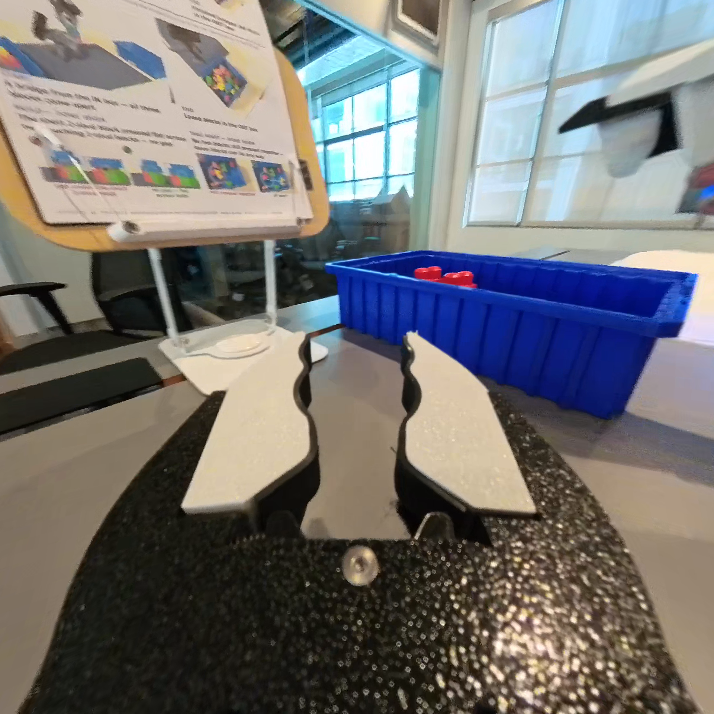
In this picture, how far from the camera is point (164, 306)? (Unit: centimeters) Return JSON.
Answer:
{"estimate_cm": 36.9}
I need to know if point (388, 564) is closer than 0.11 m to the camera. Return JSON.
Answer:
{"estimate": true}
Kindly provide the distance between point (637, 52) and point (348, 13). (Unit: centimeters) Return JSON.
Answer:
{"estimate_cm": 257.1}
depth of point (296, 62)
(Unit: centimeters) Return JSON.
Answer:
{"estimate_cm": 395.7}
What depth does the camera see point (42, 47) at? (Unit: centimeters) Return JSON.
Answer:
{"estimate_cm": 25.1}
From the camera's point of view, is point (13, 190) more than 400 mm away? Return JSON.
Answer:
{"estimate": false}
